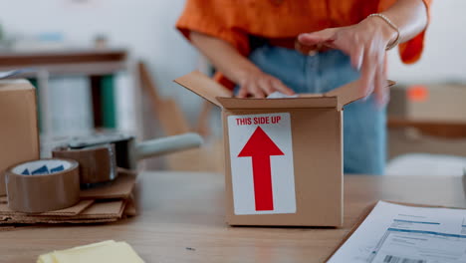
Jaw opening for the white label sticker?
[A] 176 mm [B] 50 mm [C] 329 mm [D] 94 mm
D
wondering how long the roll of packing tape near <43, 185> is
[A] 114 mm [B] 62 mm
A
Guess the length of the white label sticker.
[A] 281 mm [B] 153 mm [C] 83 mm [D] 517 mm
B
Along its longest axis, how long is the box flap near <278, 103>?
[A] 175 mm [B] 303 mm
A
